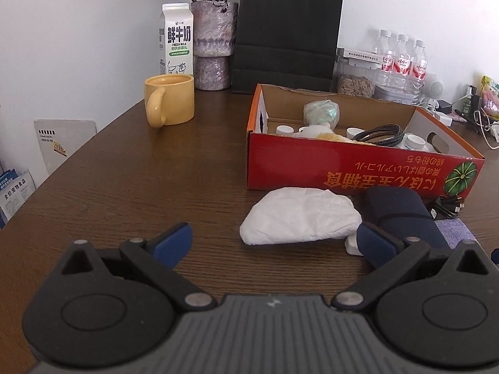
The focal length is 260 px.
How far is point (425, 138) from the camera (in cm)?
43.0
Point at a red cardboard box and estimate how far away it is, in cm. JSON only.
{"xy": [279, 161], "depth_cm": 27.3}
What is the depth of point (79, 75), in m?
0.717
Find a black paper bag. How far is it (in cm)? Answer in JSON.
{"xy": [289, 16], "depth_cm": 56.9}
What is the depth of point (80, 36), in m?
0.646
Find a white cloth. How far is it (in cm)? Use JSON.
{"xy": [289, 214], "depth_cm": 23.7}
